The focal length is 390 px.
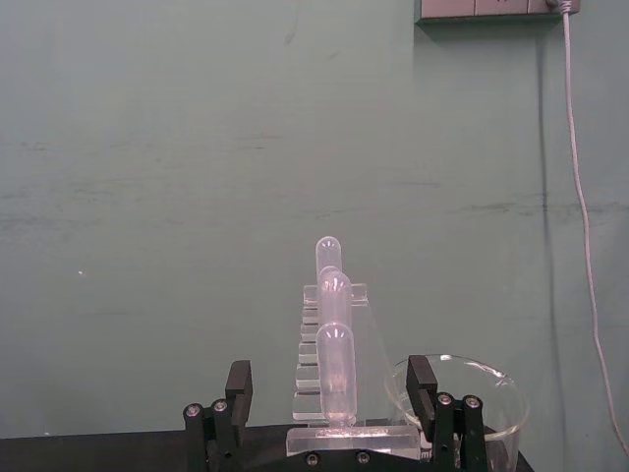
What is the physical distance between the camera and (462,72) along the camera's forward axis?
0.646 metres

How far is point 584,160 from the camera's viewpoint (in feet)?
2.219

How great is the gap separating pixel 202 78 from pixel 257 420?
0.685 meters

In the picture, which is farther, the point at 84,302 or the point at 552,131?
the point at 84,302

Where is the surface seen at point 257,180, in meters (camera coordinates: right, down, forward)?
(-0.098, -0.099, 0.679)

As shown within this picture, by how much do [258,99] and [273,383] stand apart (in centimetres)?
55.2

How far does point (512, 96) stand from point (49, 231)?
85.6 cm

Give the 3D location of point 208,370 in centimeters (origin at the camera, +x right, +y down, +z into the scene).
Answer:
(-21.2, 27.1, 78.5)

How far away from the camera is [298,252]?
713mm

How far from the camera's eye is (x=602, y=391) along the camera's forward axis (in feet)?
2.604

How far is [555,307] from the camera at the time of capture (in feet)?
2.412

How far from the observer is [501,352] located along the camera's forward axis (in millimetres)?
764

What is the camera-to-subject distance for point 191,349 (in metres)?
0.770

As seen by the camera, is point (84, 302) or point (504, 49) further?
point (84, 302)

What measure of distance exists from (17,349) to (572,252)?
1.080 metres

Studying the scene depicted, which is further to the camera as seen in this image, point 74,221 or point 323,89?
point 74,221

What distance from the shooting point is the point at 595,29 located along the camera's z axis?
0.633 m

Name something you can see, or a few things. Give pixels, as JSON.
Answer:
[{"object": "tall clear acrylic pipette stand", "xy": [308, 378]}]
